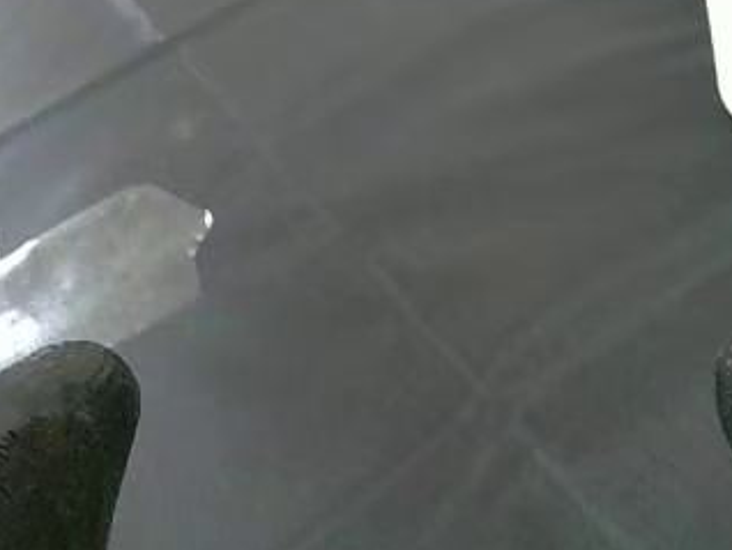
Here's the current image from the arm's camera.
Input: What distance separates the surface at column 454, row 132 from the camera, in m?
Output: Roughly 0.25 meters.
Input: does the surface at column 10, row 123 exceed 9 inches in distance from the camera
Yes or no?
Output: yes
